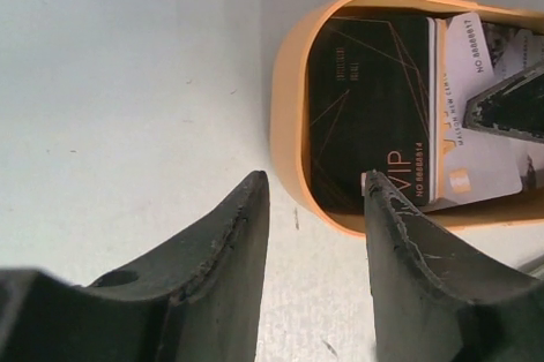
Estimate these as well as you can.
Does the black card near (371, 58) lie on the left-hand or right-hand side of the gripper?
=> right
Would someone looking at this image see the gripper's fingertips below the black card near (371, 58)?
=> yep
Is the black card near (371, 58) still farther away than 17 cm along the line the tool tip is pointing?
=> nope
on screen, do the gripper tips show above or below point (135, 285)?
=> above
